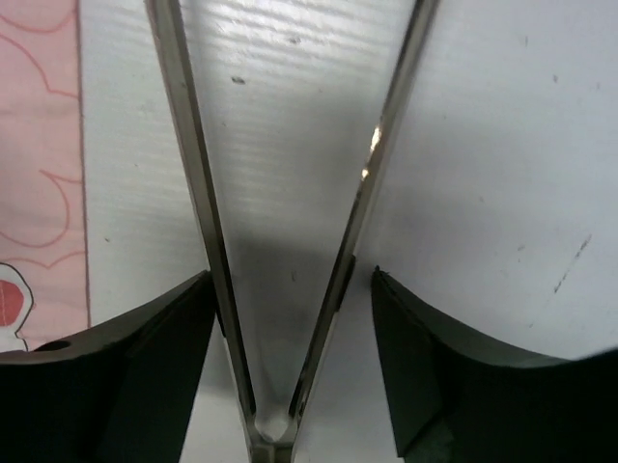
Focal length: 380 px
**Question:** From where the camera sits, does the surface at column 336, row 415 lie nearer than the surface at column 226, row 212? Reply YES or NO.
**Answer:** NO.

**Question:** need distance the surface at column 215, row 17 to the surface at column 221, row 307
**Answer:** 10.1 cm.

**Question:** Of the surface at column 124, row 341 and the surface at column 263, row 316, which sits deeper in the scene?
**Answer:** The surface at column 263, row 316.

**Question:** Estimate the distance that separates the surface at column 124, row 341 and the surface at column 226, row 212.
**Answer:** 6.8 cm.

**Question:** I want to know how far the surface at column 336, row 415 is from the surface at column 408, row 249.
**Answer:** 8.7 cm.

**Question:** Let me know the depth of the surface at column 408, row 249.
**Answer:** 14.3 cm.

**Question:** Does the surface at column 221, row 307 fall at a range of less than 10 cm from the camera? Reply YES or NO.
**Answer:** NO.

